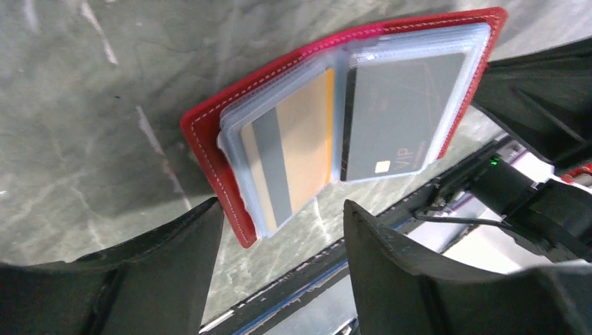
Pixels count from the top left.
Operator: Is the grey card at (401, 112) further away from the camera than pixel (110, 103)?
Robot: yes
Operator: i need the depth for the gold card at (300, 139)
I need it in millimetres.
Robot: around 145 millimetres
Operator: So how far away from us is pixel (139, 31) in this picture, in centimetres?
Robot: around 9.0 centimetres
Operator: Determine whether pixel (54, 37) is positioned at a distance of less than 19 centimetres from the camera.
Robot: yes
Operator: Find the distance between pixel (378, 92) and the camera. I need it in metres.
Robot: around 0.144 metres
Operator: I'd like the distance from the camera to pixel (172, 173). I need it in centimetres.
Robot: around 13.3 centimetres
